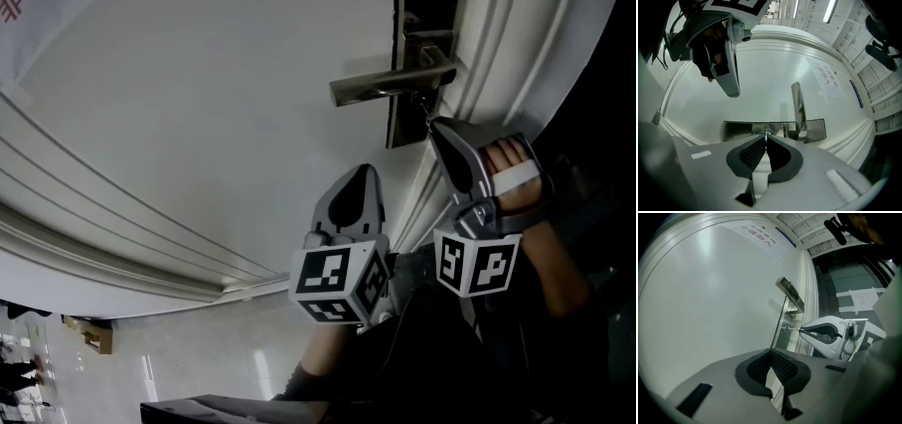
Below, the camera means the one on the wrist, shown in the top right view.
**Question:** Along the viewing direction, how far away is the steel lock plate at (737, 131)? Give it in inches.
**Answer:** Somewhere near 6.0in.

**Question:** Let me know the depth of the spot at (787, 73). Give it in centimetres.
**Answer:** 24.6cm or so.

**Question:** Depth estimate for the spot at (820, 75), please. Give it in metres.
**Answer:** Around 0.266m.

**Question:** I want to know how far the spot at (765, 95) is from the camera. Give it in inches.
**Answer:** Maybe 7.9in.

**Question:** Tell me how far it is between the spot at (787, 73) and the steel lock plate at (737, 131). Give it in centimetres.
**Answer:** ~28.0cm

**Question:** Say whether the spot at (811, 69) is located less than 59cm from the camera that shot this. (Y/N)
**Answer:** Y

